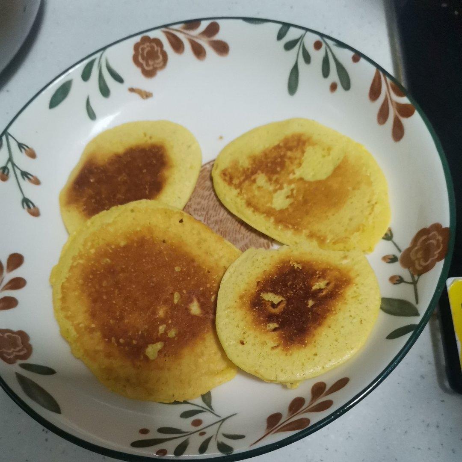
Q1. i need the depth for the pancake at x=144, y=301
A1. 291 mm

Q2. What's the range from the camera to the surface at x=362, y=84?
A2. 309 mm

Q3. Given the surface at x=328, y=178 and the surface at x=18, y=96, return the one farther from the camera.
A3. the surface at x=18, y=96

